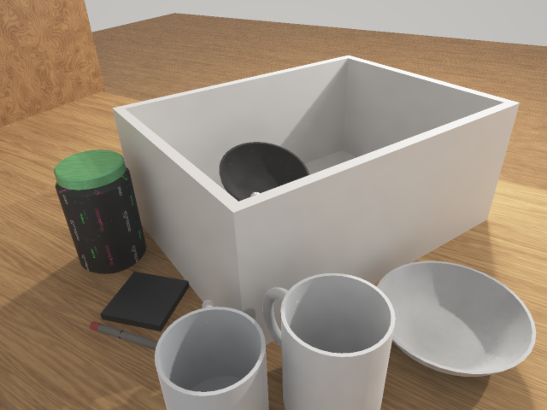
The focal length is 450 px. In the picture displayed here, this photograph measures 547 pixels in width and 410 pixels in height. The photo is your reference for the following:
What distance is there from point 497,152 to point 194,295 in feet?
1.348

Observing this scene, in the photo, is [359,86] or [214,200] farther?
[359,86]

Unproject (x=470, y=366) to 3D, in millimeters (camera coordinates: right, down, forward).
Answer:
(185, 151, 419)

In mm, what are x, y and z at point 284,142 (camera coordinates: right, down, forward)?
(18, -103, 734)

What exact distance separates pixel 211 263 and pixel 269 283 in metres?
0.063

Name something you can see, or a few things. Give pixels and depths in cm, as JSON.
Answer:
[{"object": "tile", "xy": [145, 301], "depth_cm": 49.8}, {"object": "pen", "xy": [123, 335], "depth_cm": 45.8}, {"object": "mug", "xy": [213, 361], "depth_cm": 40.5}]

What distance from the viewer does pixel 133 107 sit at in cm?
56.4

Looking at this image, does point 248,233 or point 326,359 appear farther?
point 248,233

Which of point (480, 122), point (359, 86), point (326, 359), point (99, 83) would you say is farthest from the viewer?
point (99, 83)

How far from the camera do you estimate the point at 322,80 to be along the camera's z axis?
72.5 centimetres

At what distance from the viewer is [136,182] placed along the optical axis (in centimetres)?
58.4

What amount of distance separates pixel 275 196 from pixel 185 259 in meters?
0.184

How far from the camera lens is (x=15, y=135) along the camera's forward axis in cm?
93.4

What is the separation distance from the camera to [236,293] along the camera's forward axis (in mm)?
406

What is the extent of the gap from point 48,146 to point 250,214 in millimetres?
683

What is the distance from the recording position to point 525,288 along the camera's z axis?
1.678ft

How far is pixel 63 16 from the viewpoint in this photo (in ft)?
3.373

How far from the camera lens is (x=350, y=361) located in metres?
0.312
